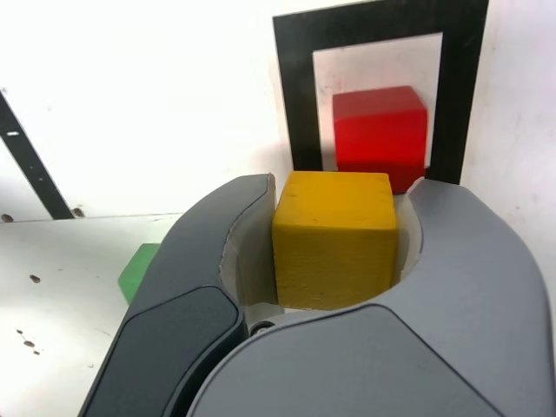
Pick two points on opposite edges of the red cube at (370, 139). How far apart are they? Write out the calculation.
Actual size ≈ 4.0 cm
Opposite edges: (333, 141), (428, 138)
Size in the image = √((428 − 333)² + (141 − 138)²) = 95 px
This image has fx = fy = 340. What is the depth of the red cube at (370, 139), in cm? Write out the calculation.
Distance from the camera = focal length × actual size ÷ size in the image = 340 × 4.0 ÷ 95 = 14.3 cm
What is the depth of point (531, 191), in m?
0.196
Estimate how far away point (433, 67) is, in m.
0.167
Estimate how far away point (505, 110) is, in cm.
17.4
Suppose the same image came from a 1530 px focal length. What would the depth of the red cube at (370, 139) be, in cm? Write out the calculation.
Distance from the camera = focal length × actual size ÷ size in the image = 1530 × 4.0 ÷ 95 = 64.4 cm
